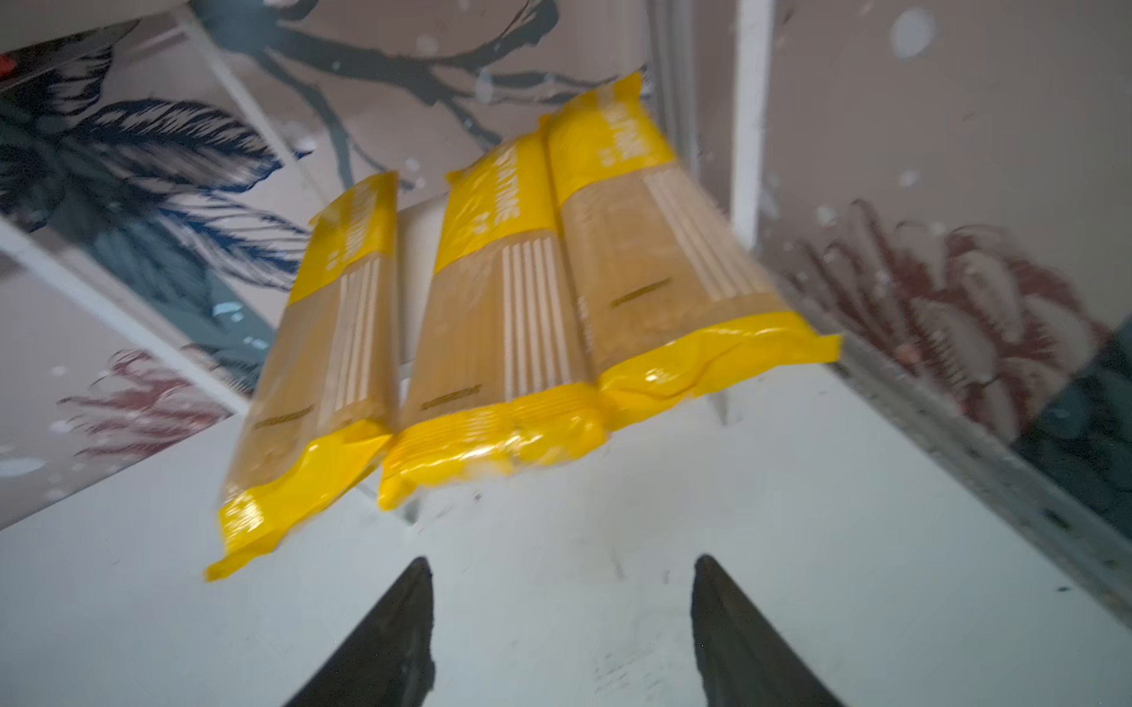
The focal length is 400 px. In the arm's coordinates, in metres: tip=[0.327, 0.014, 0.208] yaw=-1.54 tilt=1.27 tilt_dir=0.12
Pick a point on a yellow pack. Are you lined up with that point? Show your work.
Yellow pack: pixel (320, 420)
Spot straight below the gripper: (652, 692)
Offset right in the image ≈ -0.112 m
Offset up in the image ≈ 0.071 m
Image right, in the arm's axes = (cos(yaw), sin(yaw)) = (cos(-1.54), sin(-1.54)) = (0.031, -1.000)
Image up, in the arm's axes = (-sin(yaw), cos(yaw)) = (1.000, 0.031)
Move = offset right * image right + offset up * image up = -0.112 * (0.031, -1.000) + 0.071 * (1.000, 0.031) = (0.068, 0.114) m
Goal = tip + move = (0.327, 0.014) + (0.068, 0.114) = (0.395, 0.128) m
Distance to move = sqrt(0.068^2 + 0.114^2) = 0.133 m
Lined up (within 0.02 m)? 0.133 >= 0.02, so no
